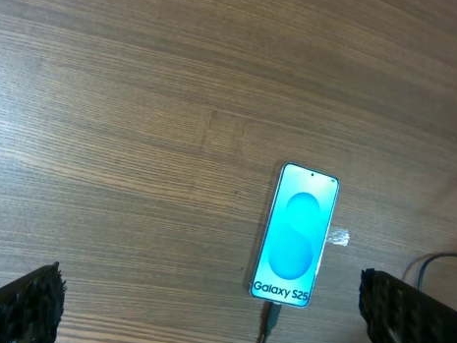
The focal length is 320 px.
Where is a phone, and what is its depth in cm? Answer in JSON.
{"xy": [306, 195], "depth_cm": 34.5}
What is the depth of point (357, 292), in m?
0.368
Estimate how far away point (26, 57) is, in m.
0.289
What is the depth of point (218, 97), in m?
0.332
